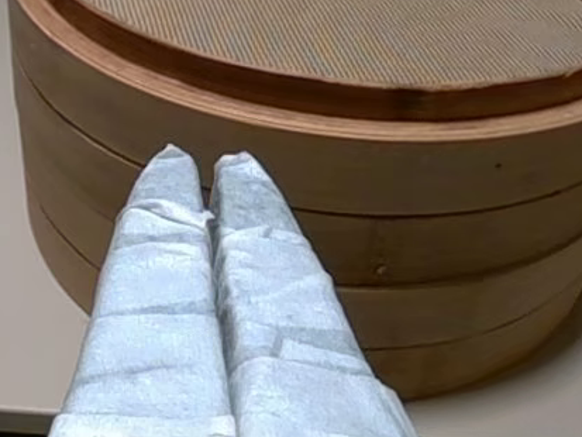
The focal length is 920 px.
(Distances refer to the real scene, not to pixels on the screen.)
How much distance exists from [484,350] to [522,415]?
0.101 ft

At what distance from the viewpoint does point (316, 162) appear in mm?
277

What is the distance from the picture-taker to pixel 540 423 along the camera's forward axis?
35.5cm

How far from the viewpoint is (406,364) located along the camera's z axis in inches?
13.16

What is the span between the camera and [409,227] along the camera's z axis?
29.5 cm

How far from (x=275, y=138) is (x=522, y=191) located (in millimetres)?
82

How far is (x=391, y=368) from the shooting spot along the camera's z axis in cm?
33.4

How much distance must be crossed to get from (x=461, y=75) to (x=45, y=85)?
154mm

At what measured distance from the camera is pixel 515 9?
40.0 centimetres

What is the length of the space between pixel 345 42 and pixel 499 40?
6.0 centimetres

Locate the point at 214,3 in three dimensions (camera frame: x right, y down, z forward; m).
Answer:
(-0.033, -0.090, 0.385)

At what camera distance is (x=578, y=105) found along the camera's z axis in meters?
0.30

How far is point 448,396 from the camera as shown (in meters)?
0.36

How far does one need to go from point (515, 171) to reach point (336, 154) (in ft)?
0.19

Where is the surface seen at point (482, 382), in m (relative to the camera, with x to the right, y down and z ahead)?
(0.070, 0.062, 0.364)

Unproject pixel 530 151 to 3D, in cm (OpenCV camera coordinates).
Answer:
(6.9, -2.0, 29.1)

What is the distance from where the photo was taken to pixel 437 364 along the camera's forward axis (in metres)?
0.34
